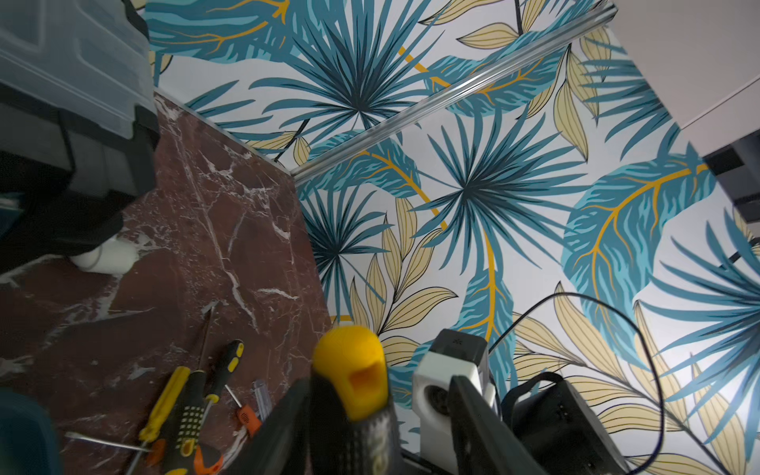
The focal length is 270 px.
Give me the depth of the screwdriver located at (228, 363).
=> About 0.361 m from the camera.
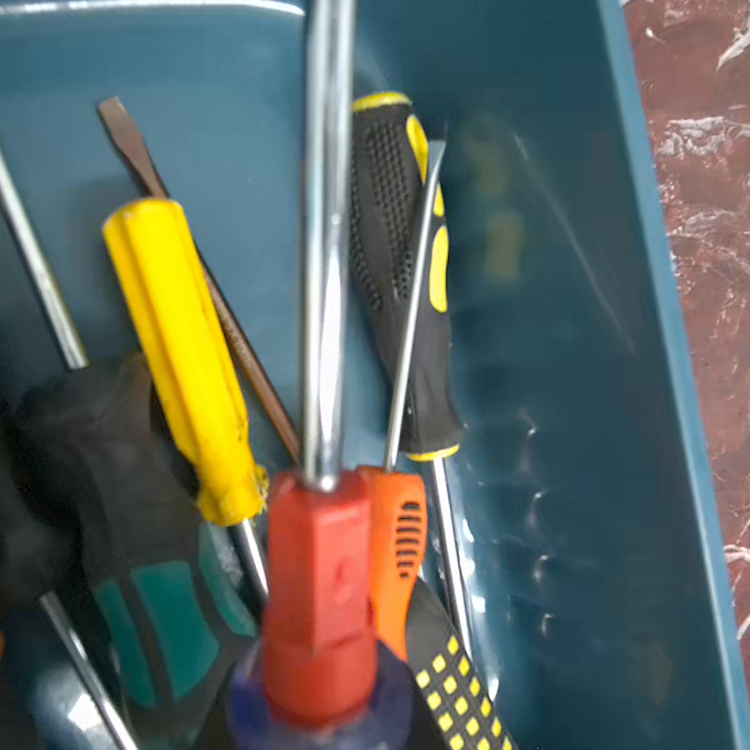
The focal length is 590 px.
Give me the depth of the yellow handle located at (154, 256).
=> About 0.121 m from the camera.
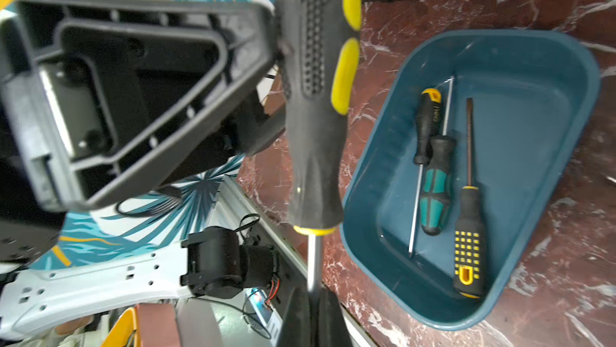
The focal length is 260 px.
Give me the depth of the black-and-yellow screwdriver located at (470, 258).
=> About 0.235 m from the camera.
